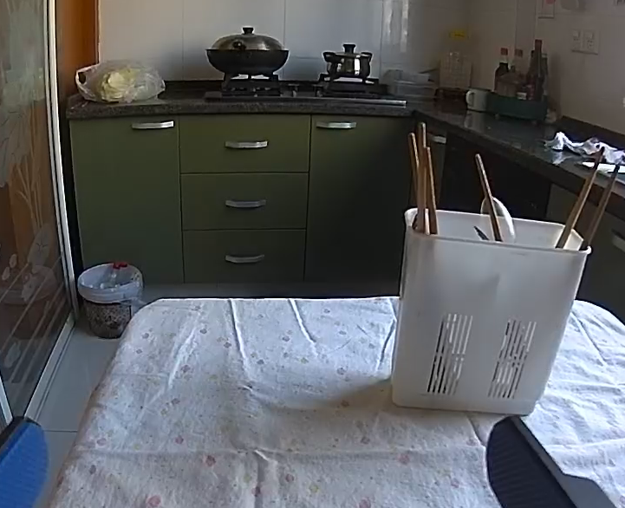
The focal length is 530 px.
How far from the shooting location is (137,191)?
1886 mm

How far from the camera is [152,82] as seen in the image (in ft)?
6.222

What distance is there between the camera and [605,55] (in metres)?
1.582

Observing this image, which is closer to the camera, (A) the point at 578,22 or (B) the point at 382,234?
(A) the point at 578,22

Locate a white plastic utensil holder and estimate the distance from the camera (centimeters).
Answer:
(489, 313), 39.6 centimeters

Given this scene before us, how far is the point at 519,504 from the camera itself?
8.9 centimetres

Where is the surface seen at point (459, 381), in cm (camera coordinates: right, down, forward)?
(12.4, 10.5, 42.6)

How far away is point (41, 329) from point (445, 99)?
191.8 cm

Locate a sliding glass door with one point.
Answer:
(3, 96)

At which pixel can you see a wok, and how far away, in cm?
(248, 53), 192.2 cm

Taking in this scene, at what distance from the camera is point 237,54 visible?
1921 millimetres

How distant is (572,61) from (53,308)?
6.856 ft

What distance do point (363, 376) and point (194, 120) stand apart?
153.4cm

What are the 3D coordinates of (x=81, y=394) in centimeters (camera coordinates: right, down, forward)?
(-71.9, 43.9, 151.4)

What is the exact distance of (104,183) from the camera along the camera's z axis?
1849 mm

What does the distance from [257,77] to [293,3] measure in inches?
19.35

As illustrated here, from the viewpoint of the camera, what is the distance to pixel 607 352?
532 millimetres

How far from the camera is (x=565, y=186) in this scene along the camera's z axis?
3.554 feet

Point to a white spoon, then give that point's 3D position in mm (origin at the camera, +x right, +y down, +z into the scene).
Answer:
[503,217], at (159, -31, 425)

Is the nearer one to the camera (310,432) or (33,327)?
(310,432)

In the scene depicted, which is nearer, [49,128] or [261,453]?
[261,453]
